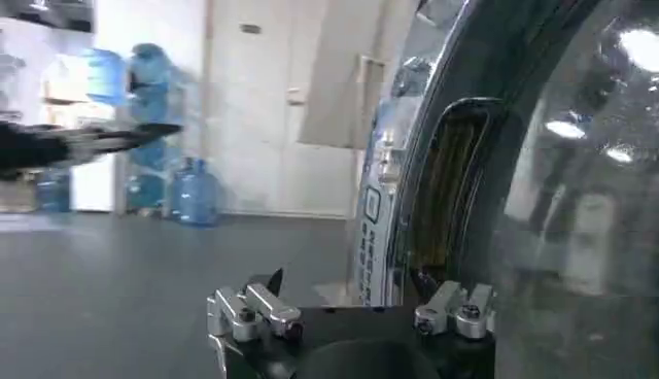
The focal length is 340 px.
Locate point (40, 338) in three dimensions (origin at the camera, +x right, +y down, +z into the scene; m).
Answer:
(-0.748, 0.362, 0.863)

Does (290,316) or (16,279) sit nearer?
(290,316)

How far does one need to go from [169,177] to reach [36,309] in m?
1.35

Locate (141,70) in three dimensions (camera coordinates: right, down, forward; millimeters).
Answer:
(-1198, -784, 2110)

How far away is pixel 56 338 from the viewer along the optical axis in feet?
2.85

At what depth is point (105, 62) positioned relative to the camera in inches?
84.38

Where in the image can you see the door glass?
[578, 206]

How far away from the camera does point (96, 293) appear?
3.723 ft

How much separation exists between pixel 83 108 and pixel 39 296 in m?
1.63

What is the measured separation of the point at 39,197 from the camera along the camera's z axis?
212.1 centimetres

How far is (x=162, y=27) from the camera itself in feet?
7.50

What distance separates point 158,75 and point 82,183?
83.7cm

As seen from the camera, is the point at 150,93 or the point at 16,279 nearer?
the point at 16,279

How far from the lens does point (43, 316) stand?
961mm

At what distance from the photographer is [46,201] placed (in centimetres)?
213.3

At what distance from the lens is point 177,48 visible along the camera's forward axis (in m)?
2.32

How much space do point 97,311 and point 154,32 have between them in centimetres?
198.8
